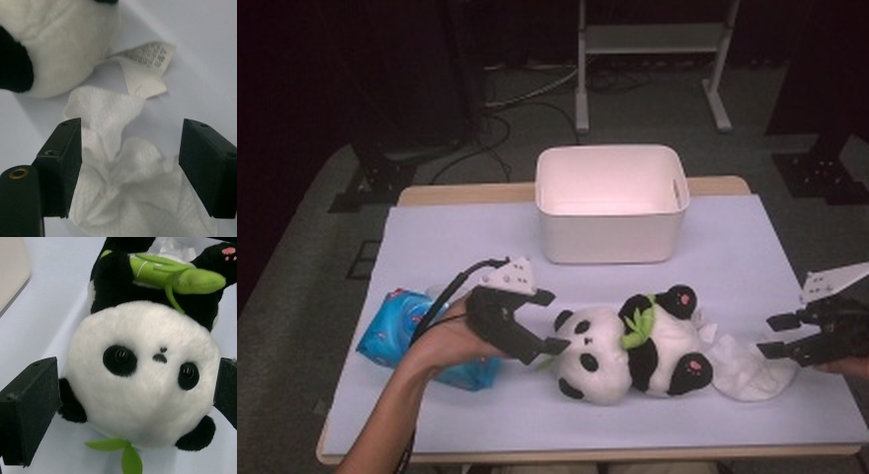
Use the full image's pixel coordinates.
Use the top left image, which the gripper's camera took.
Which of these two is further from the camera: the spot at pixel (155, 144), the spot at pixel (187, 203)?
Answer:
spot at pixel (155, 144)
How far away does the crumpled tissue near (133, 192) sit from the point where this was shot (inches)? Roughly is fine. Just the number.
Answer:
6
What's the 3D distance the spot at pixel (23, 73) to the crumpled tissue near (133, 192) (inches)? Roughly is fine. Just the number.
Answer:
5
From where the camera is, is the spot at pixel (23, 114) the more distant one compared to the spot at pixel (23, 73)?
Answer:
Yes
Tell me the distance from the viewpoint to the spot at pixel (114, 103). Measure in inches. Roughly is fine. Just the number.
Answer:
7
